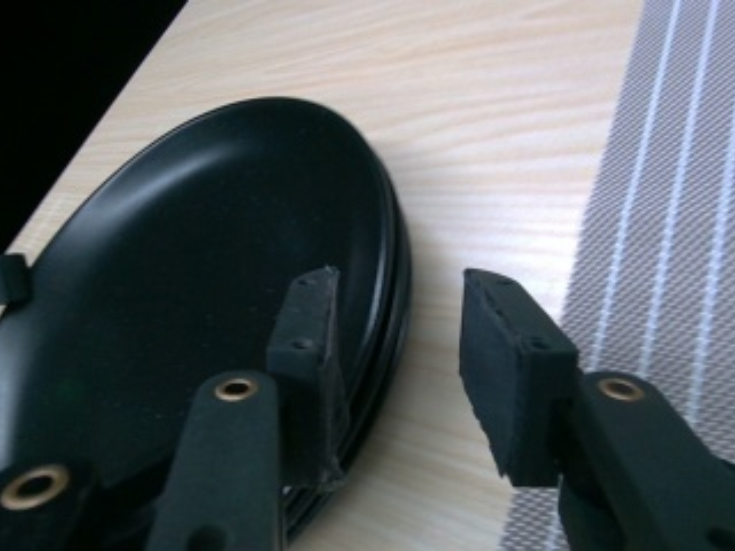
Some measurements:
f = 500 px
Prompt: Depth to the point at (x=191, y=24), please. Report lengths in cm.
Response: 46.1 centimetres from the camera.

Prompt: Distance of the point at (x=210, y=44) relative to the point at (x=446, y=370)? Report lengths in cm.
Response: About 36.8 centimetres apart.

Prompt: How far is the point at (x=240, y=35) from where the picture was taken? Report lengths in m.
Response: Looks like 0.395 metres.

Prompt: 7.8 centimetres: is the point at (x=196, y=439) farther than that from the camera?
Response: nope

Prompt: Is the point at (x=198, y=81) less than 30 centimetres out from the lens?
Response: nope

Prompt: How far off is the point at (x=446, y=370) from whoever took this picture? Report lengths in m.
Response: I'd say 0.172 metres.

